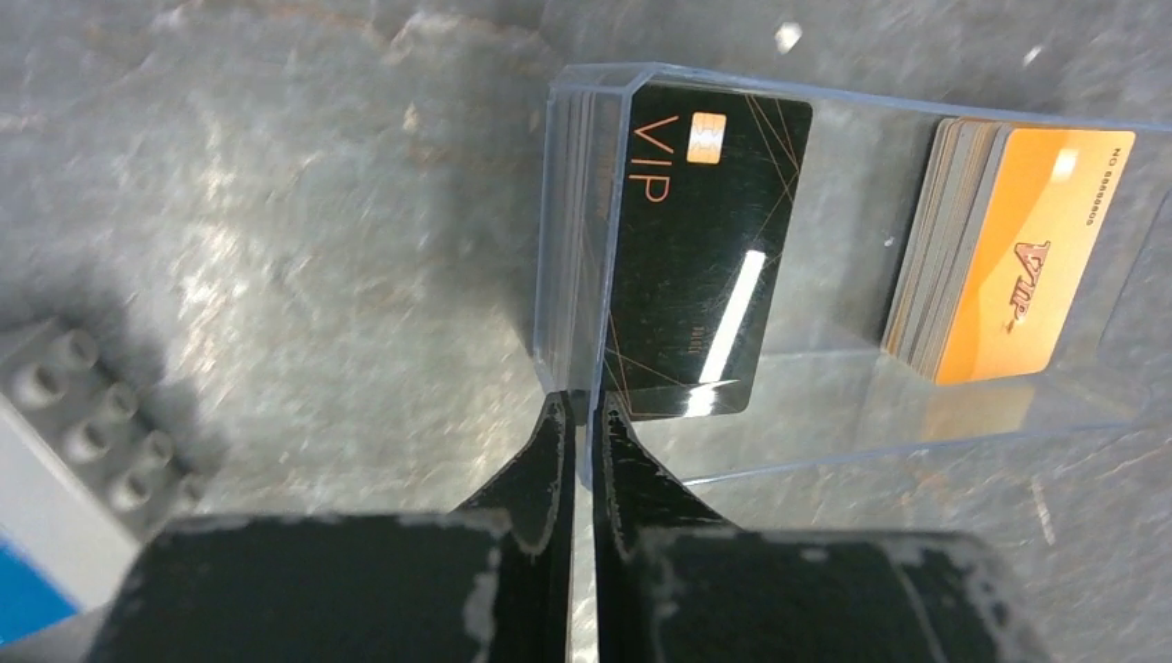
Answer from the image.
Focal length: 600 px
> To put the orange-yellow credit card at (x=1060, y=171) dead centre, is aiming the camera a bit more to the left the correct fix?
No
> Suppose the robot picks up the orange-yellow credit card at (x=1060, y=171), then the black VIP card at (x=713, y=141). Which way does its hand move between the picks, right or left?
Left
